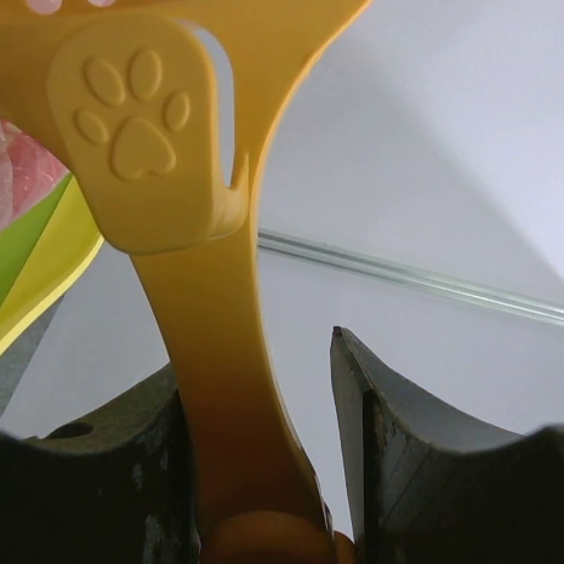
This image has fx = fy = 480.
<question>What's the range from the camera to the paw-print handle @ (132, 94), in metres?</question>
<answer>approximately 0.059 metres</answer>
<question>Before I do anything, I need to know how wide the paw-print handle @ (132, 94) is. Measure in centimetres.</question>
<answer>approximately 2.1 centimetres</answer>
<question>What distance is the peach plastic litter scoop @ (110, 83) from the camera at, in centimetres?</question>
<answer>approximately 5.9 centimetres</answer>
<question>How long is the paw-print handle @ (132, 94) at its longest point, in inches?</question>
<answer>approximately 1.2 inches</answer>
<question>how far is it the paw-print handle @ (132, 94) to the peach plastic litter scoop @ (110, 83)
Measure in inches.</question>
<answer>approximately 0.1 inches</answer>
